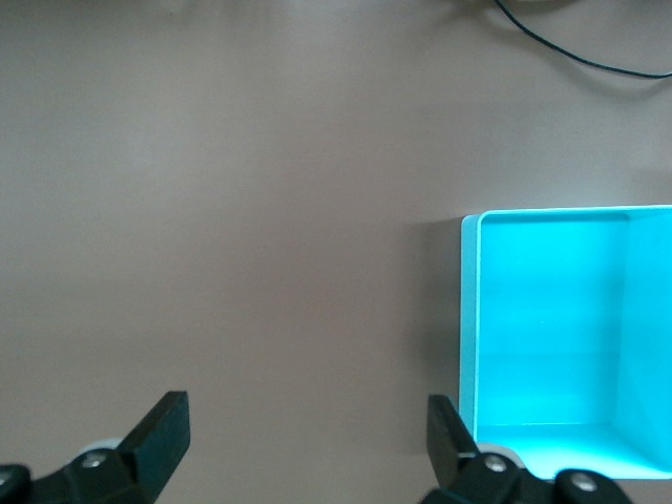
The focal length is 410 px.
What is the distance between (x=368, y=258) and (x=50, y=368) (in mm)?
481

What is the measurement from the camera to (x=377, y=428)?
58.0 centimetres

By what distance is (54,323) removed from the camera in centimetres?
57.1

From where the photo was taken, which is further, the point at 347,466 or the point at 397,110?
the point at 347,466

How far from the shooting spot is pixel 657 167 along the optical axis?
0.526 m

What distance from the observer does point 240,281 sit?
557 mm

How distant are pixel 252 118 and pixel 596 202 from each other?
0.467m

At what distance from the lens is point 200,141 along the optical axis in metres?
0.534

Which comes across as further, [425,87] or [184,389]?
[184,389]

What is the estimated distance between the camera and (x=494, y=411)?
574mm

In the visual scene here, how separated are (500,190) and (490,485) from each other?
494 millimetres

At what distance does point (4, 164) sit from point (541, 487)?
0.693 metres

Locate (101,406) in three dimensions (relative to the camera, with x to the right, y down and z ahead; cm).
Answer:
(-34.5, 22.3, 58.5)

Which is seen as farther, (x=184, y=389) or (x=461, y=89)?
(x=184, y=389)

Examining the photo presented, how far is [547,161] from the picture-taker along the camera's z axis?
0.528 meters

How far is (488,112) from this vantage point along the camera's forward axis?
1.713ft

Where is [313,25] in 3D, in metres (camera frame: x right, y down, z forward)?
(-0.032, -0.290, 0.514)

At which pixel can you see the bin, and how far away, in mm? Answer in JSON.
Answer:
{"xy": [470, 327], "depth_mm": 489}
